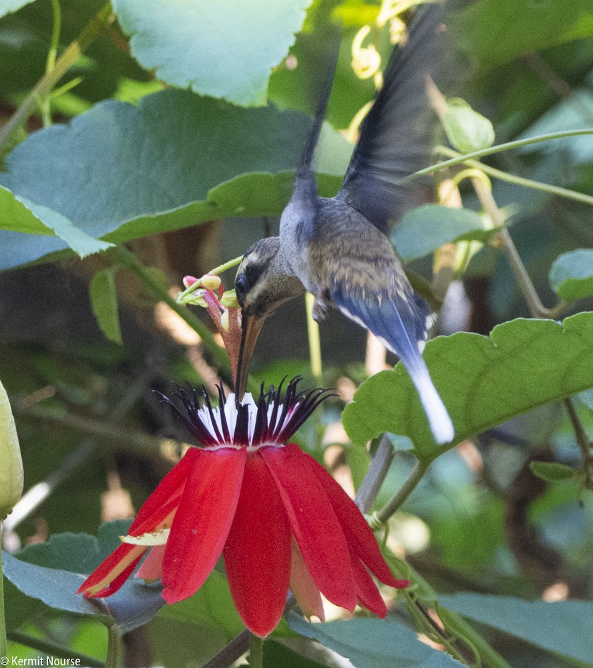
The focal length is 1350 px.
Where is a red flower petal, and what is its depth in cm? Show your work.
Location: (258, 551)
Endpoints: (257, 452), (260, 636)
Size in the image = √((260 − 257)² + (636 − 452)²) = 184 px
Real size ≈ 4.7 cm
Distance from the camera = focal length × real size / size in the image = 1350 × 4.7 / 184 = 34.5 cm
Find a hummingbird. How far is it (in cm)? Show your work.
Location: (358, 228)
Endpoints: (242, 395), (419, 11)
Size in the image = √((419 − 242)² + (395 − 11)²) = 423 px
Real size ≈ 12.0 cm
Distance from the camera = focal length × real size / size in the image = 1350 × 12.0 / 423 = 38.3 cm
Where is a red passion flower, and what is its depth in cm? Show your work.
Location: (252, 518)
Endpoints: (155, 491), (407, 582)
Size in the image = √((407 − 155)² + (582 − 491)²) = 268 px
Real size ≈ 6.9 cm
Distance from the camera = focal length × real size / size in the image = 1350 × 6.9 / 268 = 34.8 cm
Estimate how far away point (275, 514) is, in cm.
34.7
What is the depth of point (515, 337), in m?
0.366
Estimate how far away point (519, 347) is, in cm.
36.8
